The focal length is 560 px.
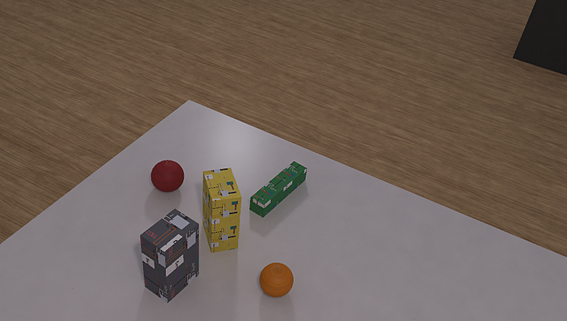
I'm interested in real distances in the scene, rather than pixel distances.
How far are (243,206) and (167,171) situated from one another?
19.9cm

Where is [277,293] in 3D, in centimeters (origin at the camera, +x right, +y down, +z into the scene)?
(-1.1, 26.9, 113.7)

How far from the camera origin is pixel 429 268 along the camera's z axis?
127.0 cm

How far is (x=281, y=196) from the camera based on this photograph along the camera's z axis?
137.5 cm

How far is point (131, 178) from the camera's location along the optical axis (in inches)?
54.95

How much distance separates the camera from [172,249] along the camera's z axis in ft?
3.445

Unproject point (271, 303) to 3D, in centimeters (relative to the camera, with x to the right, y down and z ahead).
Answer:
(-2.5, 29.4, 115.6)

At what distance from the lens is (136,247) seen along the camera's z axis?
1.234 m

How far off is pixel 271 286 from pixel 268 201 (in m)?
0.247

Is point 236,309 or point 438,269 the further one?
point 438,269

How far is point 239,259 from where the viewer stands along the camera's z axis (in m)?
1.237

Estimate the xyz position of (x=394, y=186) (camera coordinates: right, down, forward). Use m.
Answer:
(0.288, 0.069, 1.470)

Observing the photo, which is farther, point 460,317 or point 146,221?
point 146,221

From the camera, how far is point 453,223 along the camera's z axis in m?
1.388

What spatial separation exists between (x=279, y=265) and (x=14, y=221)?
1709mm

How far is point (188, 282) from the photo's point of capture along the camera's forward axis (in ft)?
3.838

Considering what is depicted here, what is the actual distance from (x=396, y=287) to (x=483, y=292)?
19.2 cm

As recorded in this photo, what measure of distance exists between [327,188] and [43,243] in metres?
0.679

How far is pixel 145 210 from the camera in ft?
4.330

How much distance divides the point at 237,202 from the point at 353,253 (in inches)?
12.07
